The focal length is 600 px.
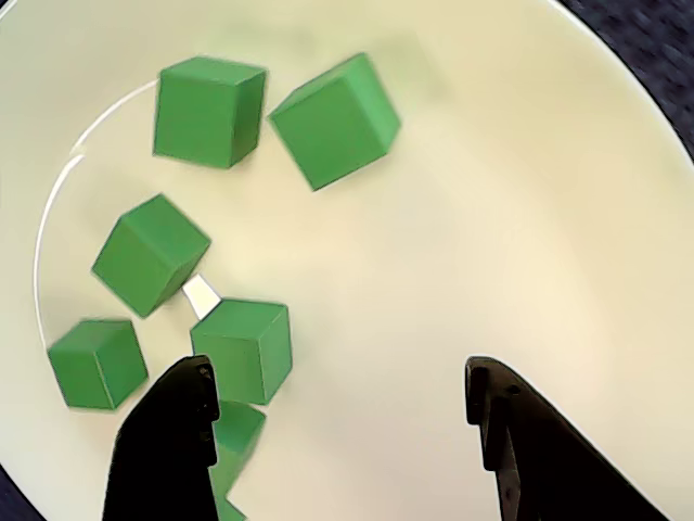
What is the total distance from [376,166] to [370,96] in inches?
1.04

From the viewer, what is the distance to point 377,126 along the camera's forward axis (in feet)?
0.462

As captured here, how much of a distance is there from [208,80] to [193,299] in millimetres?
82

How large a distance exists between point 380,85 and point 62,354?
0.130 m

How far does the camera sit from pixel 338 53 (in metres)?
0.156

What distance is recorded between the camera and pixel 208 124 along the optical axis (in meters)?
0.145

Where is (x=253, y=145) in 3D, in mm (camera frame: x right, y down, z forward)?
(-40, -32, 166)

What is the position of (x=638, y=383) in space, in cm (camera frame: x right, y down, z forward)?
(7.8, 4.0, 16.9)

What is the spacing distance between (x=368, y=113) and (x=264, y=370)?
3.04 inches

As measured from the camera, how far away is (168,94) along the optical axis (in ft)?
0.464

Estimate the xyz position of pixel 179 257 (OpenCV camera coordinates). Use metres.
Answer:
(-0.061, 0.000, 0.164)

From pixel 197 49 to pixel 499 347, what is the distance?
0.130 meters

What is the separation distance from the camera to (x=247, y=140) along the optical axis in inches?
6.32

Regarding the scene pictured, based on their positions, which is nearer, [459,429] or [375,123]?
[375,123]

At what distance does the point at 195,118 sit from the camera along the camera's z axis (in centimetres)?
14.5

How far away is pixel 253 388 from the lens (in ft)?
0.541

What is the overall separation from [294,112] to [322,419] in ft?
0.375

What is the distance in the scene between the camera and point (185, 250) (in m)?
0.169

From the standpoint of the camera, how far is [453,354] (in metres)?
0.182
